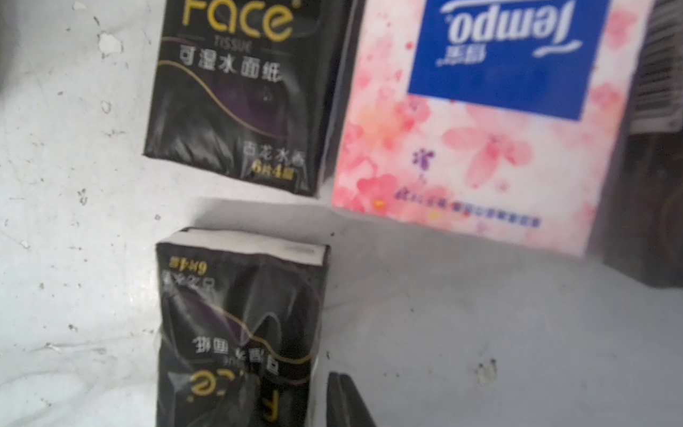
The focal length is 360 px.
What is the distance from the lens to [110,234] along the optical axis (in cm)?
11.3

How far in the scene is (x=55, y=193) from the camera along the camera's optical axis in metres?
0.112

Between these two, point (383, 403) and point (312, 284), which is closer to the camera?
point (312, 284)

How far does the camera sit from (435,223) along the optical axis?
0.079m

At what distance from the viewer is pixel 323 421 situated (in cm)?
11.9

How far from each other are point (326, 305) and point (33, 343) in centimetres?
11.0

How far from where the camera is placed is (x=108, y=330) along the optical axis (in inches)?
4.66

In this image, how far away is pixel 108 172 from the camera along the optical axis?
11.0cm

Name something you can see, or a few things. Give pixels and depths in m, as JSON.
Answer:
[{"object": "black pack", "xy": [237, 314], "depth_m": 0.089}]

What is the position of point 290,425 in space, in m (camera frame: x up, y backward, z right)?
(-0.050, -0.093, -0.014)

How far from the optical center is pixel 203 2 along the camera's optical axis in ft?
0.255

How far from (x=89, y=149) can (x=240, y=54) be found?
6.9 centimetres

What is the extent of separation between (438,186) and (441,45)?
0.027 metres

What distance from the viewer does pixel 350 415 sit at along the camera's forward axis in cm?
8.0

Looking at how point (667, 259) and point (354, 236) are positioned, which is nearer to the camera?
point (667, 259)

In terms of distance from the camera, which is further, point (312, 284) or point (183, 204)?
point (183, 204)

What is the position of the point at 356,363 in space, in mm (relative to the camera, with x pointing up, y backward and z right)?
(-43, -115, 4)

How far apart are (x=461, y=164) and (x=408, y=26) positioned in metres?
0.028
